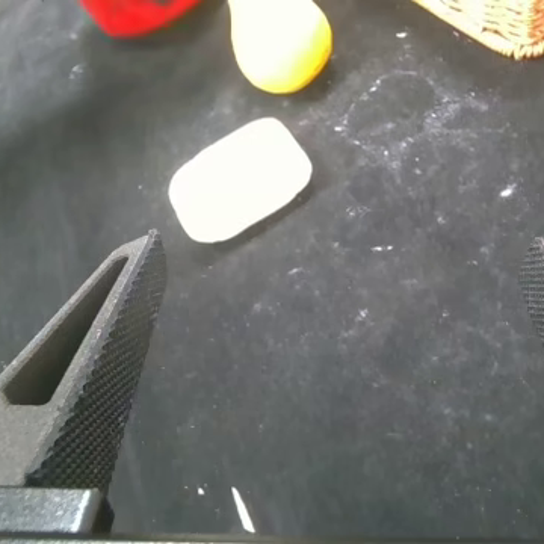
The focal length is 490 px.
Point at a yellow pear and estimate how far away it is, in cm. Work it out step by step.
Location: (281, 27)
Endpoints: (233, 46), (331, 46)
Size in pixels = 331 - 233 = 98 px
True size: about 6.9 cm
Distance = focal length * true size / size in pixels = 490 * 6.9 / 98 = 34.5 cm
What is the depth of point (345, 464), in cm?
22.1
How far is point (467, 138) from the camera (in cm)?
29.0
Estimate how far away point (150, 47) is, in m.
0.45
